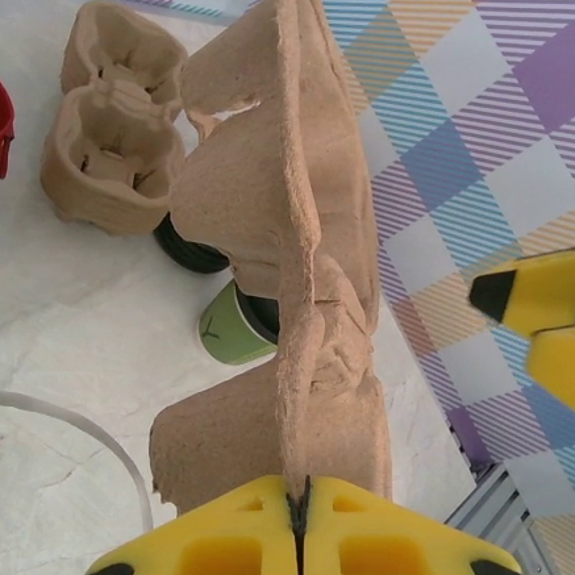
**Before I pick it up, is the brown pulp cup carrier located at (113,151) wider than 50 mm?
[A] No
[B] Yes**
B

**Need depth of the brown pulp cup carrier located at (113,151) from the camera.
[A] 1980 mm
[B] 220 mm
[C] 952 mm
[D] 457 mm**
D

